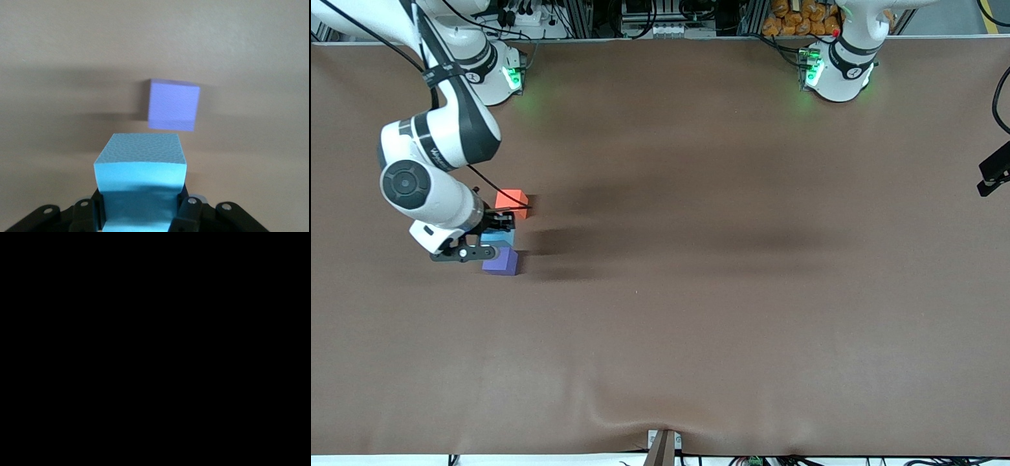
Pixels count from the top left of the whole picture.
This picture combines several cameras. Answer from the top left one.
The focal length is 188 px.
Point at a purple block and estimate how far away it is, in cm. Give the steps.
Position in the image: (173, 105)
Edges: (148, 103), (197, 107)
Size in pixels = √((197 - 148)² + (107 - 103)²) = 49 px
Real size ≈ 6.1 cm
Depth = focal length × real size / size in pixels = 188 × 6.1 / 49 = 23.4 cm
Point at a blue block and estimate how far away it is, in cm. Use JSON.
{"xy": [140, 176], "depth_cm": 12.0}
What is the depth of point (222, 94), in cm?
29.3
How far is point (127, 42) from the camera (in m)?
0.26
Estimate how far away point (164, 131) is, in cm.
30.4
